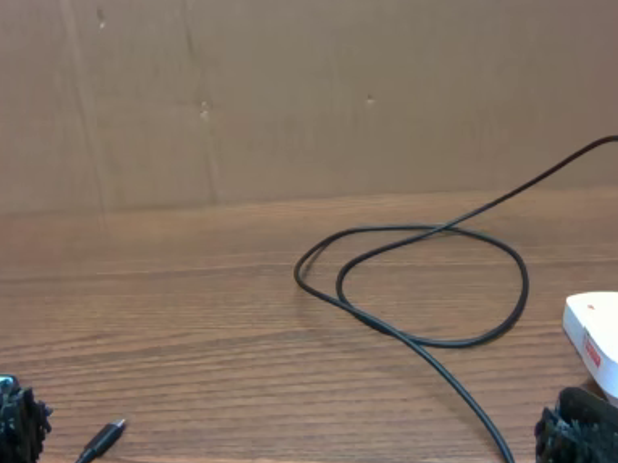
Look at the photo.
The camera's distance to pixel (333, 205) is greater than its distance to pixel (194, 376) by twenty-four centimetres.
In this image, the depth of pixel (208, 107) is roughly sixty centimetres.
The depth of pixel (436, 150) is sixty centimetres.
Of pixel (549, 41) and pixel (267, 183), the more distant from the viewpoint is pixel (267, 183).
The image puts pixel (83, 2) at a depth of fifty-six centimetres.
